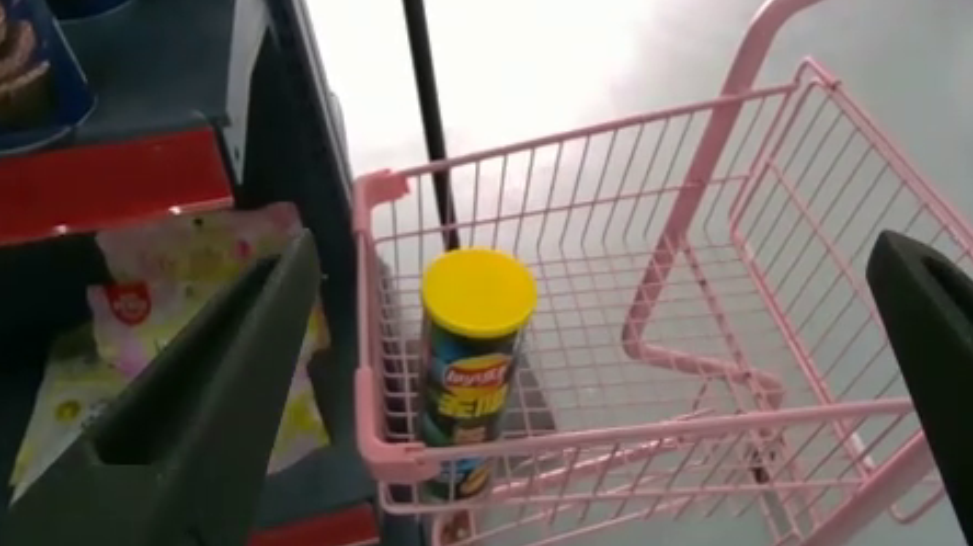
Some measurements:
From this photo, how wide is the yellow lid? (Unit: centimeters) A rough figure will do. 7 cm
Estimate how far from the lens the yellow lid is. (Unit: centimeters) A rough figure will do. 42 cm
